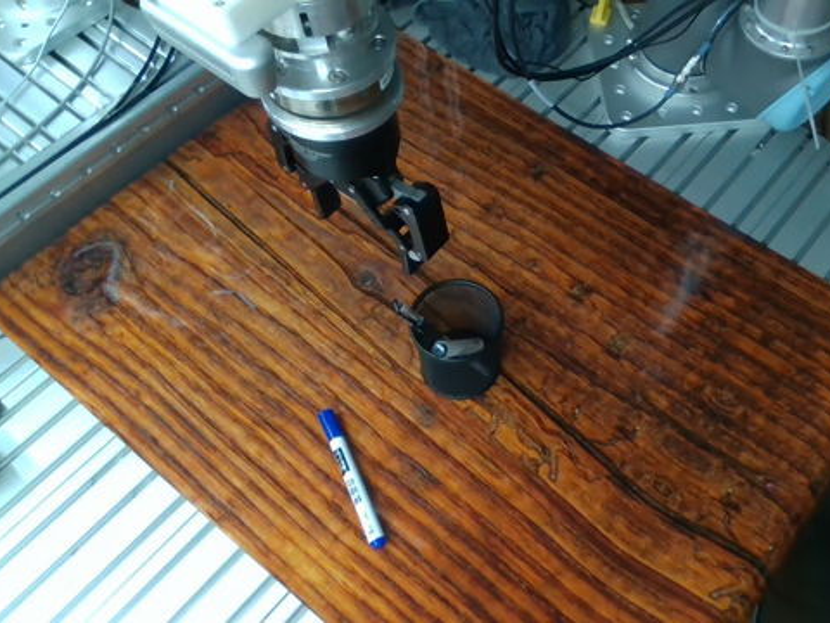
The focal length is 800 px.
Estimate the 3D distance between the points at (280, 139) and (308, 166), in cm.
7.8
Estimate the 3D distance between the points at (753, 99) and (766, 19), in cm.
10.2
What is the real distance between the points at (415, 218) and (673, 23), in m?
0.534
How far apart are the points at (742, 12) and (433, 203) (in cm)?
48.9
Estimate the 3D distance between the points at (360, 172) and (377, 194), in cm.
3.0
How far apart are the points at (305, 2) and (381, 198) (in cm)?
16.1
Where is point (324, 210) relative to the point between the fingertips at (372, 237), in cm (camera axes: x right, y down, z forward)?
-4.0, -2.3, 0.2
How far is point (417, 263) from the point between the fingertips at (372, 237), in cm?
5.9
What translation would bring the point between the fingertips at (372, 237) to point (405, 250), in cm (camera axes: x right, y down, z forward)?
3.5, 1.4, -5.8
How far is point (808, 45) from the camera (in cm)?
81.8
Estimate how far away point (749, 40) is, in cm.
84.4
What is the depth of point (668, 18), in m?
0.929
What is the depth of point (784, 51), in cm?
82.4
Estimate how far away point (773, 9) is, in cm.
79.7
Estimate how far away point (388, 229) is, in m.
0.573
